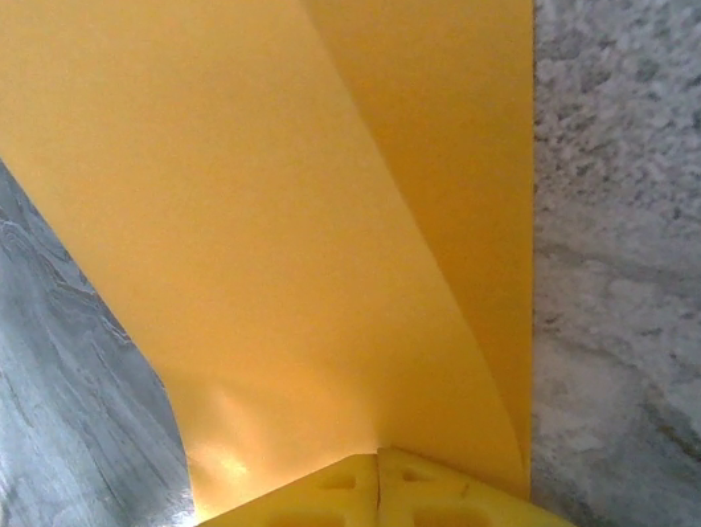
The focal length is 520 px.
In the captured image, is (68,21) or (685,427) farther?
(68,21)

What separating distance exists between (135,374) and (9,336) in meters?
0.130

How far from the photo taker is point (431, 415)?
3.22 inches

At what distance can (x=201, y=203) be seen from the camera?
10.8 centimetres

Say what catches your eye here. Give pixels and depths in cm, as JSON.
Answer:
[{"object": "sheet", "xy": [279, 204], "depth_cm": 9.3}]

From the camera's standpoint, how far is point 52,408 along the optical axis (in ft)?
0.744

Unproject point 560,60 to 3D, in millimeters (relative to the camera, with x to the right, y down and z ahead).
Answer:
(25, -24, 60)

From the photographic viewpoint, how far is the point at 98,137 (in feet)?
0.421

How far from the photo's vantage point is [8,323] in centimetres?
24.5

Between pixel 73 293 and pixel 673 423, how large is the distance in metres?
0.182

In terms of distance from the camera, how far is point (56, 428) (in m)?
0.228

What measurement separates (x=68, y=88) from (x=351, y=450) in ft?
0.361

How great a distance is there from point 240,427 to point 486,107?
0.092 m

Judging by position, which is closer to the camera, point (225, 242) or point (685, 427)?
point (685, 427)

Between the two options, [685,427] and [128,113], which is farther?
[128,113]

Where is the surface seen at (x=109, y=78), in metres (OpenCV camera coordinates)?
(-0.053, -0.040, 0.117)

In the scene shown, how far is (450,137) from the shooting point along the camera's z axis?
0.069m

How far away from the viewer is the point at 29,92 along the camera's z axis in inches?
5.72
